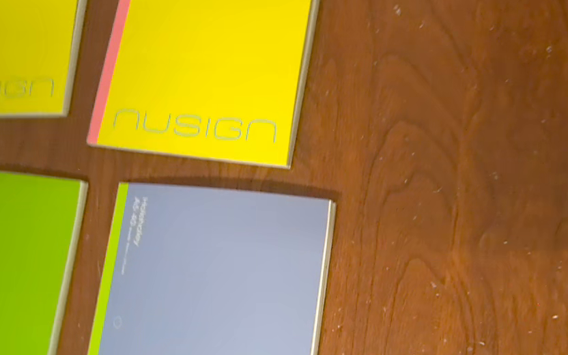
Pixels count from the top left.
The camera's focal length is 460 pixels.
Question: Pixel 556,50 or pixel 216,321: which one is nearer the camera?
Answer: pixel 556,50

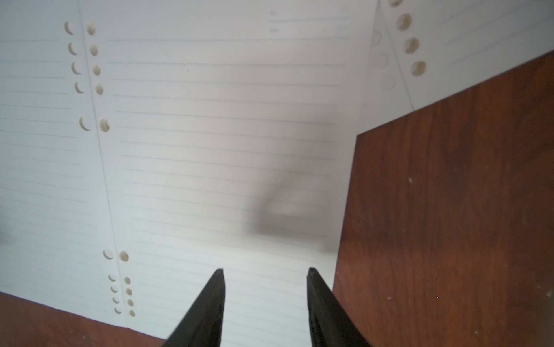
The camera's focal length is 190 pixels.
Question: Pixel 50,192 or pixel 318,129: which one is nearer the camera?
Answer: pixel 318,129

